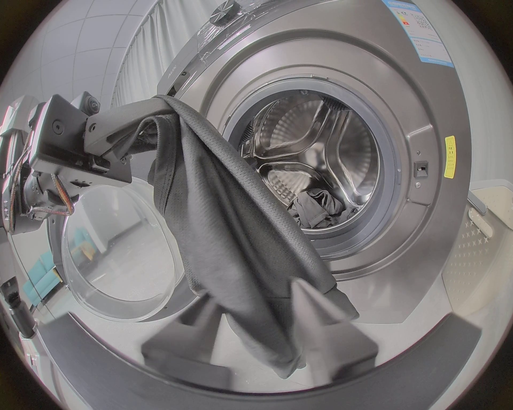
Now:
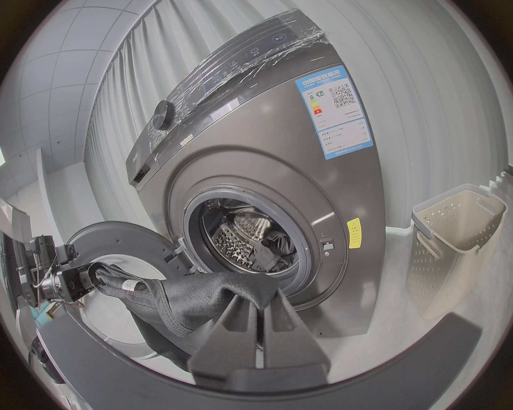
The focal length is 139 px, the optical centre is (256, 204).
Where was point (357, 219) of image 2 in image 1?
[452, 138]
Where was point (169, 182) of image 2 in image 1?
[214, 84]
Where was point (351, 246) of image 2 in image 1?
[446, 174]
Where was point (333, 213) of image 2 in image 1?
[430, 126]
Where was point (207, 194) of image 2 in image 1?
[270, 87]
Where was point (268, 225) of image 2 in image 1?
[308, 183]
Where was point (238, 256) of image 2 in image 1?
hidden
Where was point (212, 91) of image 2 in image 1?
out of view
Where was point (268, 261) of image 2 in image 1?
[315, 214]
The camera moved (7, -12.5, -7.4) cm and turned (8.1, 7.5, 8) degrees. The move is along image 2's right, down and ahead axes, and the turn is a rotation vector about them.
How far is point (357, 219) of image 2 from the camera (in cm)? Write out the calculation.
Match in image 1: (452, 138)
Lens distortion: too large to triangulate
Depth by eye ≈ 17.8 cm
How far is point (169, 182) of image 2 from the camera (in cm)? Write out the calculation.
Match in image 1: (214, 84)
Lens distortion: too large to triangulate
Depth by eye ≈ 28.7 cm
